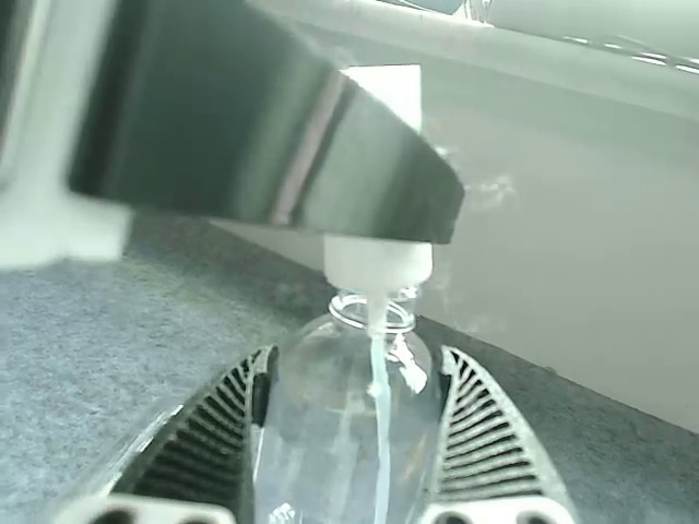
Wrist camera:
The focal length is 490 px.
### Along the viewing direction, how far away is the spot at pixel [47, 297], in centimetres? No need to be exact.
38 cm

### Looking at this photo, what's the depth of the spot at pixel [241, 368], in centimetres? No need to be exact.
12 cm

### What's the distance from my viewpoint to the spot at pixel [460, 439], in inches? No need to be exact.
4 in

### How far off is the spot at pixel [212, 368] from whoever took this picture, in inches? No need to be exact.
14 in

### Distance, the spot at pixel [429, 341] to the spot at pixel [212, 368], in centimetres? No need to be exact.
20 cm

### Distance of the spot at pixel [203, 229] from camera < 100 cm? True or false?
true

